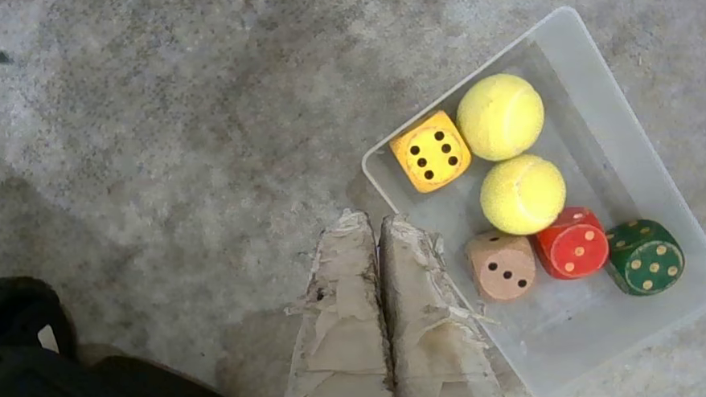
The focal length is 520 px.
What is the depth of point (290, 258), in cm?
48.4
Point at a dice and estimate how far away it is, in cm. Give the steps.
Position in the image: (430, 149)
Opposite edges: (415, 125), (450, 181)
Apparent size = sqrt((450 - 415)^2 + (181 - 125)^2) = 66 px
Physical size: about 5.0 cm
Distance from the camera = focal length * physical size / apparent size = 520 * 5.0 / 66 = 39.4 cm
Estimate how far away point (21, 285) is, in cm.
45.2
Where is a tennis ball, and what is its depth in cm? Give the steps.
Position in the image: (502, 103)
Opposite edges: (478, 82), (524, 150)
Apparent size = sqrt((524 - 478)^2 + (150 - 82)^2) = 82 px
Physical size: about 6.0 cm
Distance from the camera = focal length * physical size / apparent size = 520 * 6.0 / 82 = 38.0 cm
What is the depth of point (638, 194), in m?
0.43
